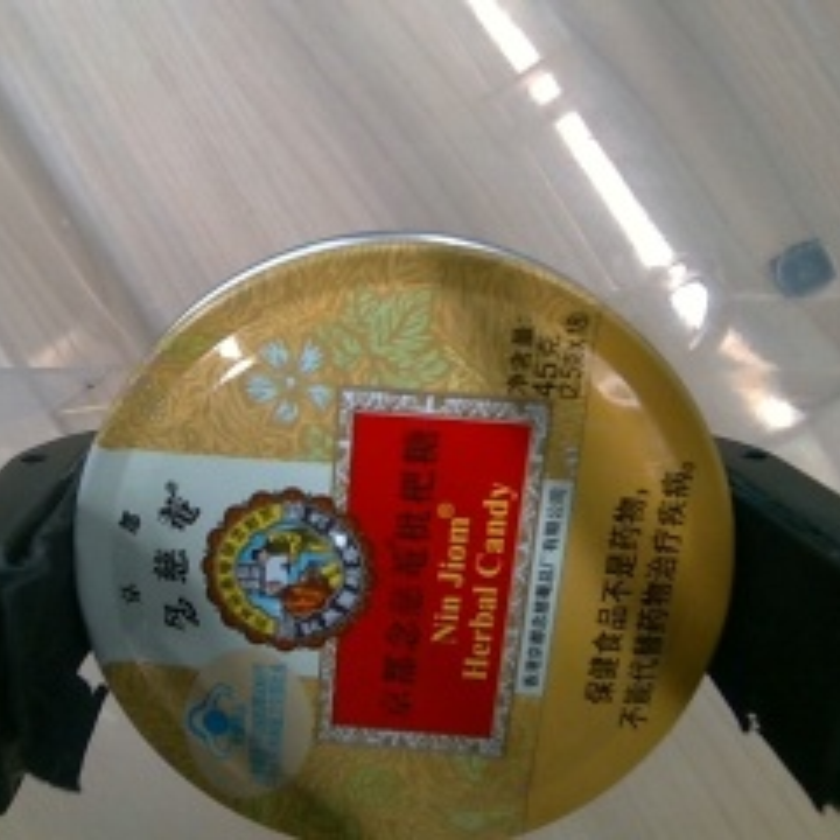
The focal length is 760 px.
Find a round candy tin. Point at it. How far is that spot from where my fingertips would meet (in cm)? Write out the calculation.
Where the fingertips would meet: pixel (377, 464), depth ≈ 11.2 cm
Round candy tin: pixel (404, 509), depth ≈ 6.7 cm
Forward = object depth − fingertip depth = 6.7 − 11.2 = -4.5 cm
Right of the fingertips ≈ -0.1 cm
Down from the fingertips ≈ 0.1 cm
Total distance = √(forward² + right² + down²) = √((-4.5)² + (-0.1)² + 0.1²) = 4.5 cm
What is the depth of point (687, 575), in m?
0.067
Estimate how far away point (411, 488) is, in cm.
6.7
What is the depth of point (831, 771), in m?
0.064
